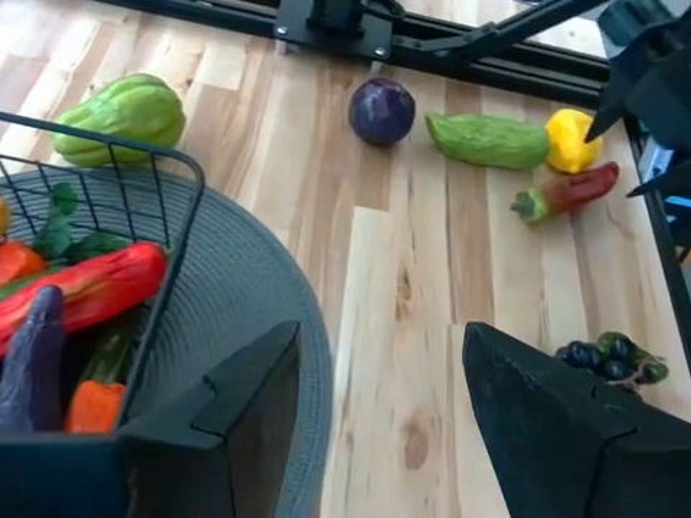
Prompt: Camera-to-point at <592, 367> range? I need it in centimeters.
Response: ~34.2 centimetres

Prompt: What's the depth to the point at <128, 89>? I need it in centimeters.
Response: ~36.7 centimetres

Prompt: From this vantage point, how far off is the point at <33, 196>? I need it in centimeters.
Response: ~37.2 centimetres

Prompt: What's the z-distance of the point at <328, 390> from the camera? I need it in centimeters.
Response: ~34.1 centimetres

